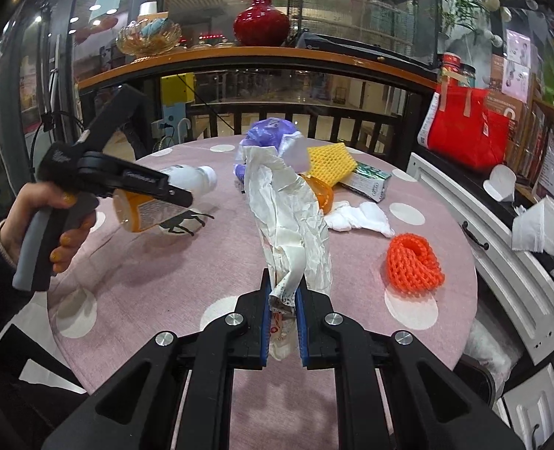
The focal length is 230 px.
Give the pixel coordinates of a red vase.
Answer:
(261, 18)

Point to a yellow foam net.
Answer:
(330, 162)

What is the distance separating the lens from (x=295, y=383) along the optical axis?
0.147 meters

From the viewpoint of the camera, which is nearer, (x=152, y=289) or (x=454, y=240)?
(x=152, y=289)

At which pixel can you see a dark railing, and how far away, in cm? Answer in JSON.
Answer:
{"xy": [320, 113], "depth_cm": 116.5}

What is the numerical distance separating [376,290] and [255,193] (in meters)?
0.178

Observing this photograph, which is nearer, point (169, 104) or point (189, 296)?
point (189, 296)

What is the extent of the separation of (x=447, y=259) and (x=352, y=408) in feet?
1.049

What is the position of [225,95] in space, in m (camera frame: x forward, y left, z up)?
(1.115, 0.294, 0.732)

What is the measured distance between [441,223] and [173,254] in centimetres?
43.2

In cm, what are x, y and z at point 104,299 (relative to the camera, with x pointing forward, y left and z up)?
(19.1, 19.4, -8.4)

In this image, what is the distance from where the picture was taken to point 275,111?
3.742 feet

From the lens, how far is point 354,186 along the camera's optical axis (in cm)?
39.2

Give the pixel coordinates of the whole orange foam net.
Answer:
(413,262)

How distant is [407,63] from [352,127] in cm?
67.0

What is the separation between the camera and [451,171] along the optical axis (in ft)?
1.705

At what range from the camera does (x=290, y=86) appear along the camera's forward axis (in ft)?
3.586

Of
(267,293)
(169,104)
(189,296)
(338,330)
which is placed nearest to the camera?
(338,330)

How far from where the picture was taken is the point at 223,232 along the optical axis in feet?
0.972

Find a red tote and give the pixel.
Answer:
(471,129)

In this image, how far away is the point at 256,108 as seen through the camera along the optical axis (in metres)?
1.123

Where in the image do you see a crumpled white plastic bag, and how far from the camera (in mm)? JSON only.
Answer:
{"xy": [294, 217], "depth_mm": 127}

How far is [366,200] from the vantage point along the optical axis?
1.269 ft
